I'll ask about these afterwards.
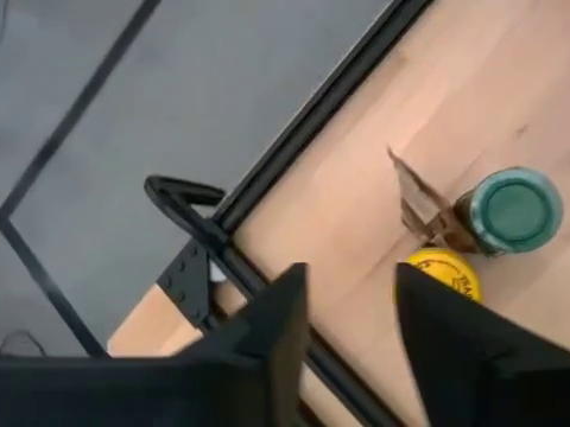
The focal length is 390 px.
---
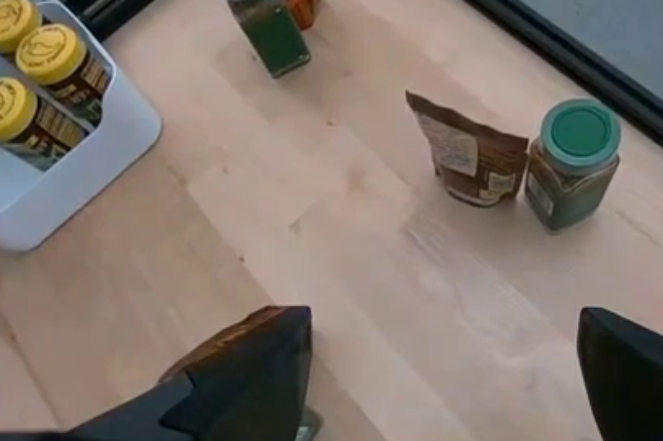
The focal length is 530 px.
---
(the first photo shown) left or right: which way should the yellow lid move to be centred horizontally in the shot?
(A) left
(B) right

A

